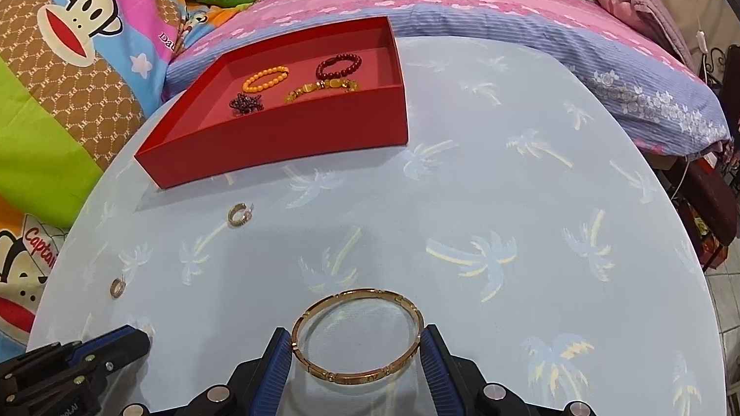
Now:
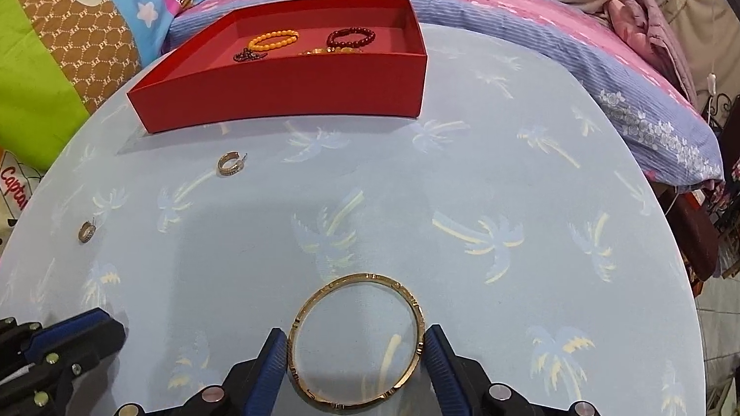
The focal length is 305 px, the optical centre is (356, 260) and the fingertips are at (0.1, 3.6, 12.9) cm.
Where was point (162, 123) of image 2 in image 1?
[171, 179]
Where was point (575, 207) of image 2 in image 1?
[568, 209]
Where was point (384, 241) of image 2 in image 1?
[383, 274]
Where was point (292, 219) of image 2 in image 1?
[299, 262]
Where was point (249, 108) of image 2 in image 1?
[249, 157]
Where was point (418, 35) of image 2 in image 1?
[397, 60]
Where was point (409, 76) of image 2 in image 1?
[392, 107]
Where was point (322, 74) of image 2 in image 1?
[312, 119]
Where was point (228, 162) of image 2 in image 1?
[236, 213]
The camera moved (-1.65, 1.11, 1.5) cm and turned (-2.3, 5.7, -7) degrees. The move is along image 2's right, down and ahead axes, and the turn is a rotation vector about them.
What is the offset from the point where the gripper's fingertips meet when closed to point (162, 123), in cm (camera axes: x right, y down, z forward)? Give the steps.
Same point in image 1: (171, 179)
Lens distortion: too large to triangulate
Depth ≈ 20.6 cm
Right of the camera ≈ -16.9 cm
Down from the camera ≈ -11.9 cm
From the fingertips = (right, down, depth) − fingertips = (-16.9, -11.9, 20.6) − (0.1, 3.6, 12.9) = (-17.0, -15.5, 7.7) cm
Would the fingertips close on that exact spot? no
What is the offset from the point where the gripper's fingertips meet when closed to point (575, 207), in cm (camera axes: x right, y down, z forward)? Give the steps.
Same point in image 1: (568, 209)
Lens distortion: too large to triangulate
Depth ≈ 15.8 cm
Right of the camera ≈ 14.2 cm
Down from the camera ≈ -3.4 cm
From the fingertips = (right, down, depth) − fingertips = (14.2, -3.4, 15.8) − (0.1, 3.6, 12.9) = (14.1, -7.0, 2.9) cm
Would the fingertips close on that exact spot? no
